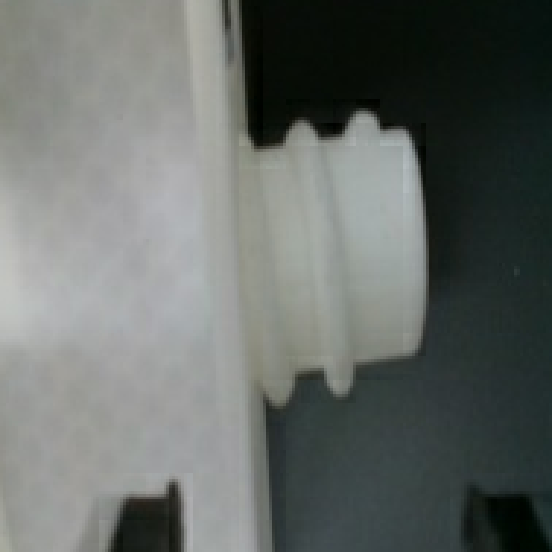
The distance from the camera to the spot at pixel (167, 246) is 101 millimeters.
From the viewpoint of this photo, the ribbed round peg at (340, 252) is 65 millimeters away.
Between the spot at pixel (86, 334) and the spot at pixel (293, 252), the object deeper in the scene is the spot at pixel (86, 334).
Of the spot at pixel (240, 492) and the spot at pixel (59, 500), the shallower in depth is the spot at pixel (240, 492).
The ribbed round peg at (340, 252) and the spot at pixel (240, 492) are 23 millimeters apart.
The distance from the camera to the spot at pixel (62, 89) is 95 millimeters.
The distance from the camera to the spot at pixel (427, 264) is 106 millimeters.
